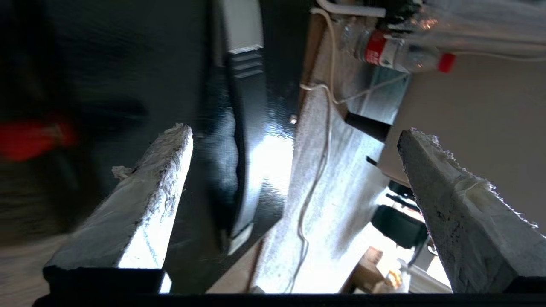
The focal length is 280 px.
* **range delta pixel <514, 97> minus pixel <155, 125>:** 0.32 m
